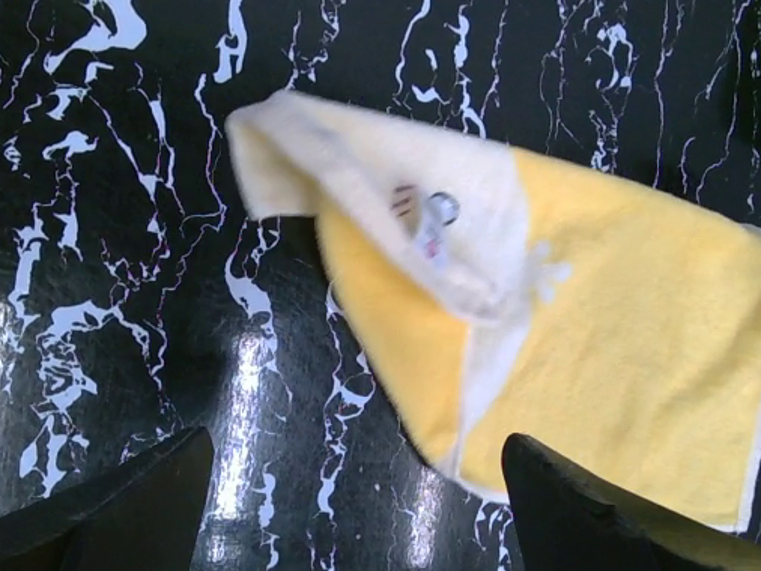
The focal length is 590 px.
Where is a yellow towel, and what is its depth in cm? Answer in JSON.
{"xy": [524, 292], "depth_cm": 34.9}
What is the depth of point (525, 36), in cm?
35.0
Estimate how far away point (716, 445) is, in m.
0.44
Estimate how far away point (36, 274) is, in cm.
26.0
